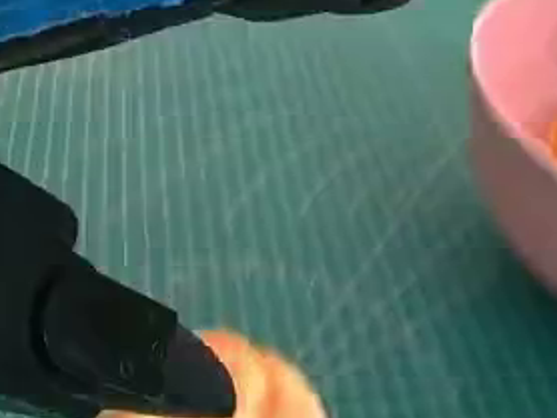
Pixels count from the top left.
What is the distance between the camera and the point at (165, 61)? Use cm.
The depth is 46.1 cm.
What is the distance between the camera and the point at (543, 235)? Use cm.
The depth is 28.4 cm.
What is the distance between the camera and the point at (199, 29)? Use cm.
The depth is 48.8 cm.
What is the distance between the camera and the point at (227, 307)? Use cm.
The depth is 33.2 cm.
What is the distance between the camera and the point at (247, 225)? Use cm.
The depth is 36.8 cm.
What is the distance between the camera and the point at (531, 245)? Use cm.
The depth is 29.6 cm.
